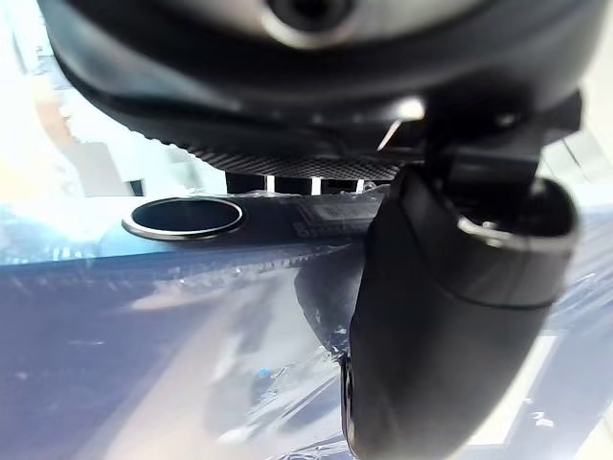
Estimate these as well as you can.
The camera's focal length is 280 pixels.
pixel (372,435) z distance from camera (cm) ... 6.6
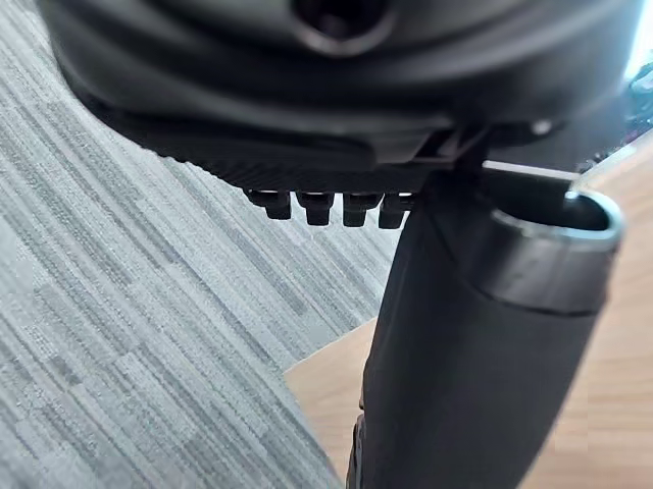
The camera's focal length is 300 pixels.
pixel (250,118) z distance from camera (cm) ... 4.7
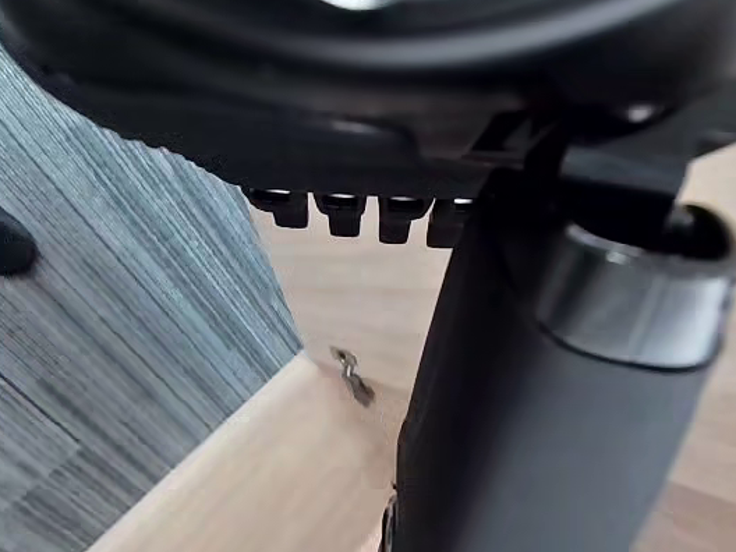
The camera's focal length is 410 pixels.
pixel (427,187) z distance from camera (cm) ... 7.4
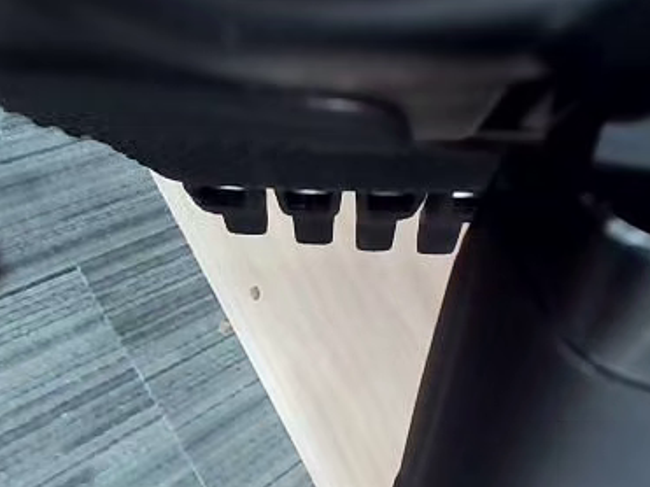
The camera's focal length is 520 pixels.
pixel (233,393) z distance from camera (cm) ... 61.3
